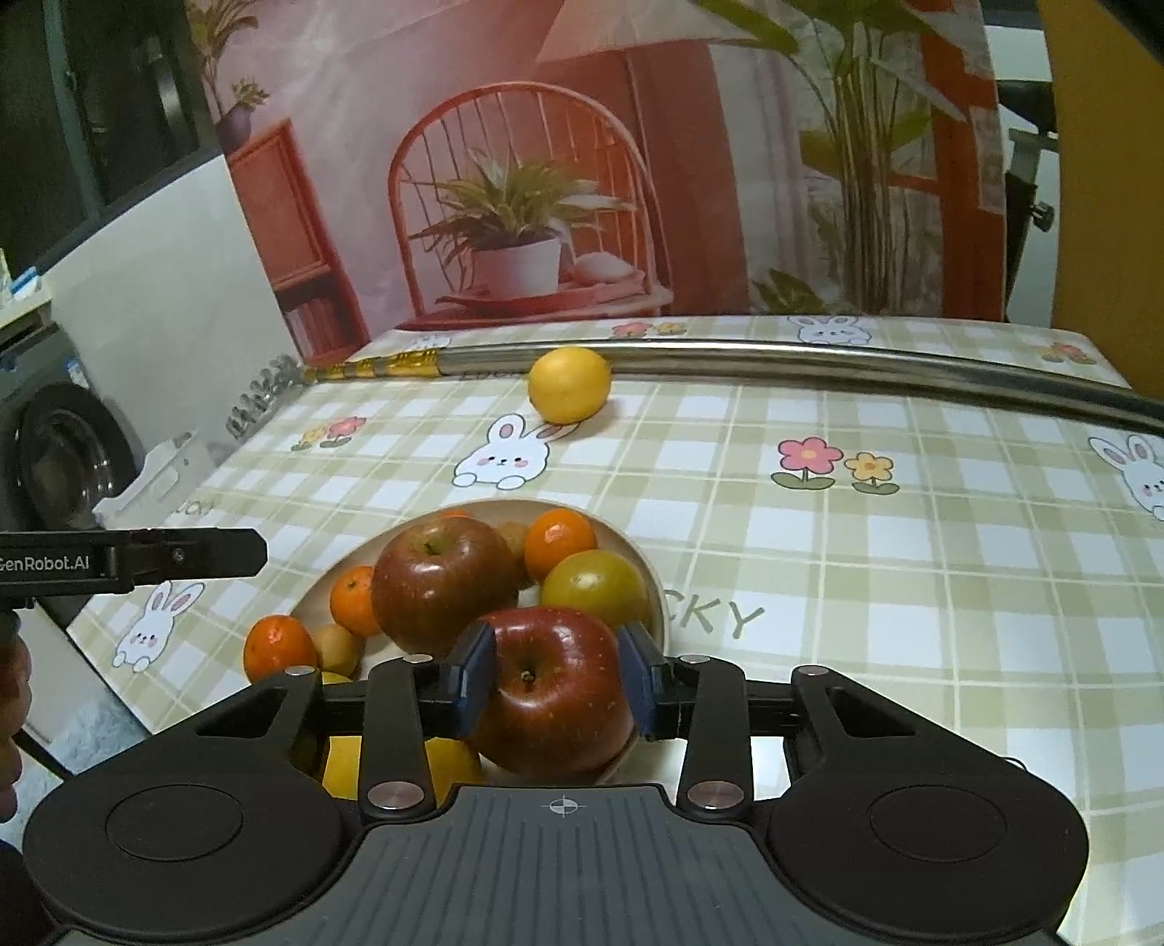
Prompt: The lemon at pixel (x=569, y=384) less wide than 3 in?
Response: Yes.

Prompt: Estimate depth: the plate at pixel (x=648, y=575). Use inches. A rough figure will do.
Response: About 9 in.

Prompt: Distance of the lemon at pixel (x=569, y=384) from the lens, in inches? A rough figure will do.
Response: About 15 in.

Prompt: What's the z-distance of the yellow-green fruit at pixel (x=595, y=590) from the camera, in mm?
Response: About 210 mm.

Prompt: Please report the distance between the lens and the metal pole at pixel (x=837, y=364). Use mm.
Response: About 353 mm.

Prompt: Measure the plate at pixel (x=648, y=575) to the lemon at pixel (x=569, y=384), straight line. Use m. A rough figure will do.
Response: About 0.19 m.

